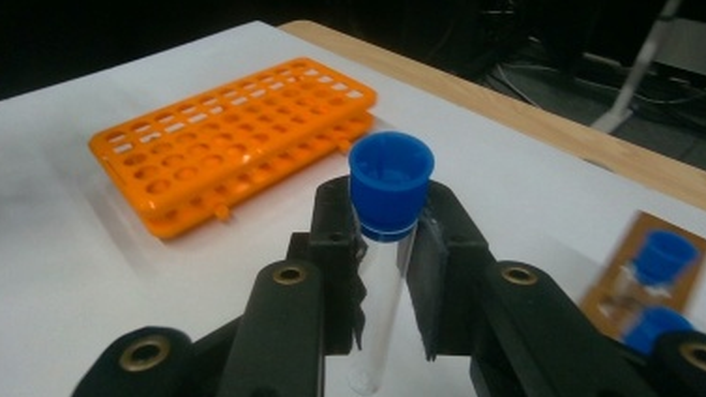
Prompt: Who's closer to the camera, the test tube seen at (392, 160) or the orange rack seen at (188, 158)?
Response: test tube

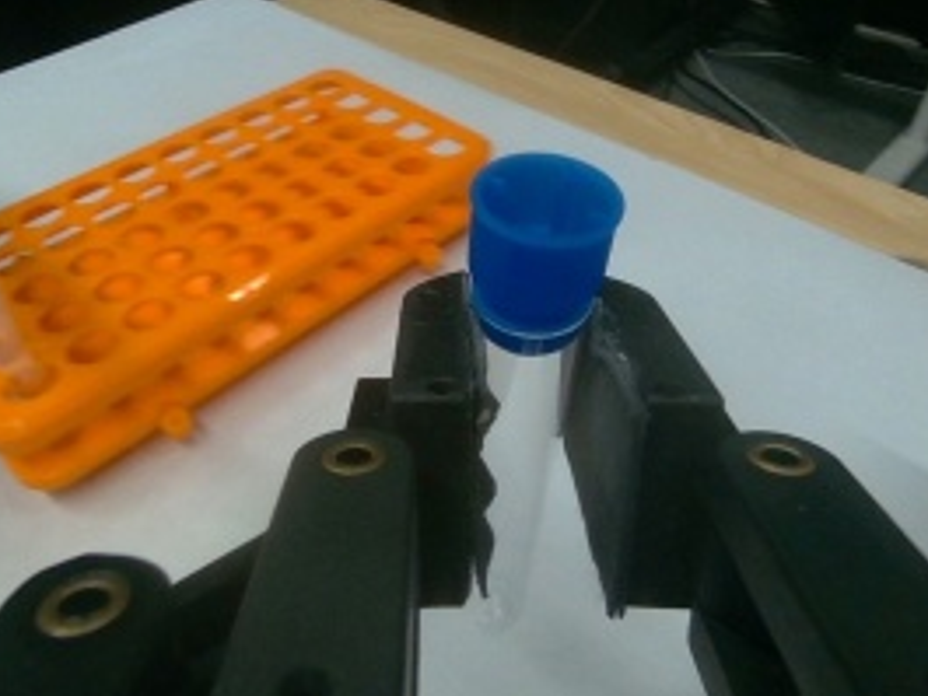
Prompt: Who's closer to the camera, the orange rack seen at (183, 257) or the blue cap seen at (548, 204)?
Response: blue cap

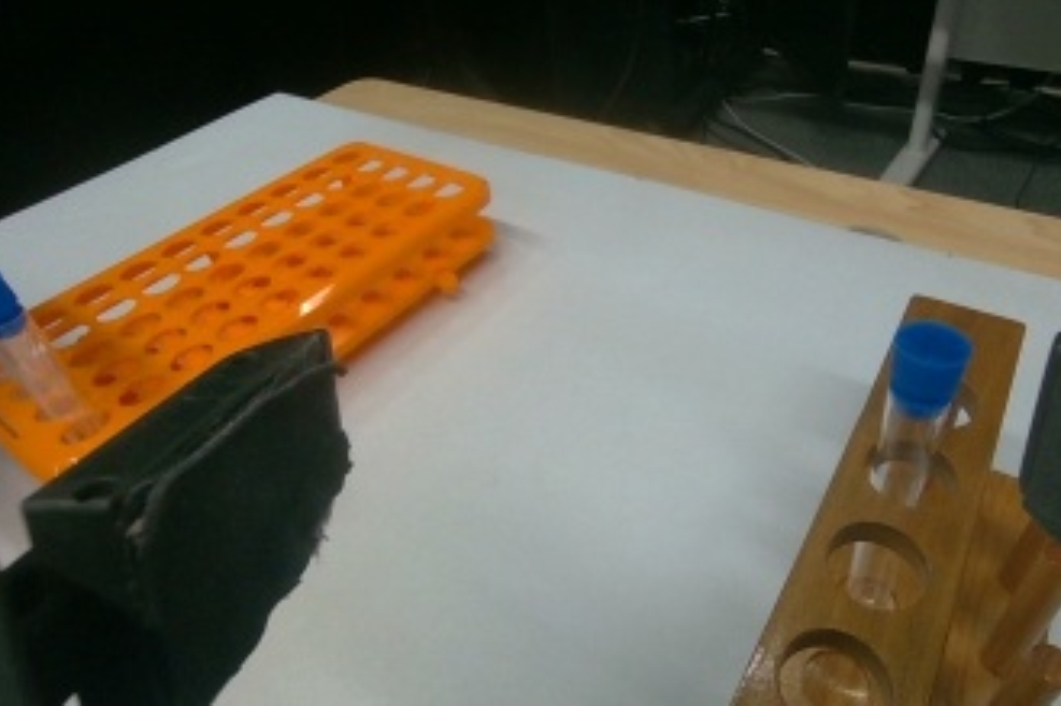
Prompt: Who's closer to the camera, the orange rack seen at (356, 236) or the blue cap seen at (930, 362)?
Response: blue cap

